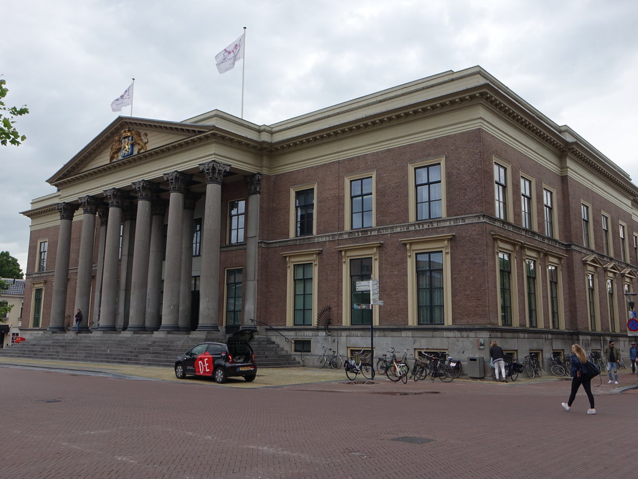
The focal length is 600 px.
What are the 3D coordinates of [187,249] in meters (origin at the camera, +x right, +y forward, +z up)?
(-9.10, 41.78, -0.66)

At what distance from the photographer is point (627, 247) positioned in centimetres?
4735

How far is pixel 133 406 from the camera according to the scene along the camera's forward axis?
15276mm

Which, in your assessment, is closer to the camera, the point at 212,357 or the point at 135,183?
the point at 212,357

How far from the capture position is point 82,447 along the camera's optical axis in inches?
383

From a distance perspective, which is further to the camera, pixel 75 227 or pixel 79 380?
pixel 75 227

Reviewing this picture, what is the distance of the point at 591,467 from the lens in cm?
861

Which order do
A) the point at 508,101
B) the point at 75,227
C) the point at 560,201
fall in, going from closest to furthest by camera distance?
the point at 508,101
the point at 560,201
the point at 75,227

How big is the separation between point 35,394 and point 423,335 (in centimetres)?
1794

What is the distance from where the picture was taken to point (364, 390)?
2139 cm

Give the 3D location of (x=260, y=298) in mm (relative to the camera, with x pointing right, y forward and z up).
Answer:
(-3563, 36572, -3573)

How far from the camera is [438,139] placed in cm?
3094

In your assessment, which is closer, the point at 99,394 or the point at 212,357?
the point at 99,394

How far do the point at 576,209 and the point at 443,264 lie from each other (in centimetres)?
1370

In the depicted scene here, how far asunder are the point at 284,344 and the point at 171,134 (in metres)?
14.6

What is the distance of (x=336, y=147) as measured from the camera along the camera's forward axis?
3508 centimetres

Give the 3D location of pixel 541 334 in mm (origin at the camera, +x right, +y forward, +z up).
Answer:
(11805, 32240, -5041)

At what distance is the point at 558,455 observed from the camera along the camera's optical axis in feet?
30.9

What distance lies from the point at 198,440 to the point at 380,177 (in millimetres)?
24102

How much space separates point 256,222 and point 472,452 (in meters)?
28.6

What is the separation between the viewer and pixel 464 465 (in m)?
8.69

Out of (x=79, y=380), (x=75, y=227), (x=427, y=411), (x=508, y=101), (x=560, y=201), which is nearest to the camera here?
(x=427, y=411)

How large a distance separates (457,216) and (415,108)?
6186 mm
